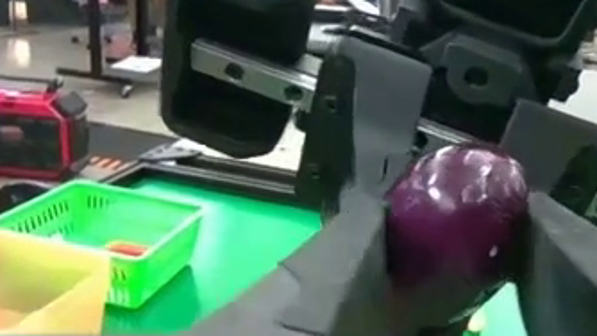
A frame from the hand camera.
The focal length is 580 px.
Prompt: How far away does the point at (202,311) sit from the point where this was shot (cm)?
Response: 52.0 cm.

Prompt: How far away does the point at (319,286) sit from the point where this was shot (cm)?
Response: 7.1 cm.

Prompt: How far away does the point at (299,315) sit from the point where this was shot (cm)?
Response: 6.5 cm.

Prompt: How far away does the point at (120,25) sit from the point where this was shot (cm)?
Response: 454.5 cm.

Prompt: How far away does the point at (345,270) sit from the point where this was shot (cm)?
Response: 7.5 cm.

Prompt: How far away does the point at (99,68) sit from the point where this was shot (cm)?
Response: 414.5 cm.

